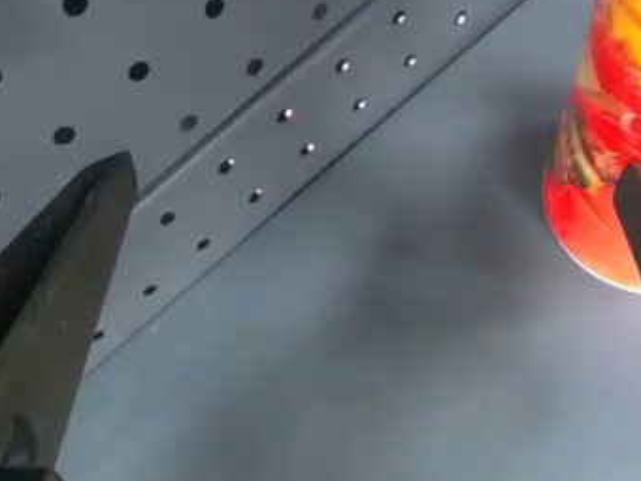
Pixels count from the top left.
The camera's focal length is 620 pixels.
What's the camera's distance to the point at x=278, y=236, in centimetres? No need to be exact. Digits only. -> 22
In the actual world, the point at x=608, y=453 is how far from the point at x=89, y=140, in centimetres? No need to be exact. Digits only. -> 16
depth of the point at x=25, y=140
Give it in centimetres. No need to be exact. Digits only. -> 15
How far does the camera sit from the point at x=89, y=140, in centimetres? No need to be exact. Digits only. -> 16
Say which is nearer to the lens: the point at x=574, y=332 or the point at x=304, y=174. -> point at x=574, y=332
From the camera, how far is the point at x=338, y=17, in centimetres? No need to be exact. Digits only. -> 18
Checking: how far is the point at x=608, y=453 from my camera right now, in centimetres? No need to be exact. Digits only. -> 17
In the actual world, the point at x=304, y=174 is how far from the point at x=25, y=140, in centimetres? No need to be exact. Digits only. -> 10
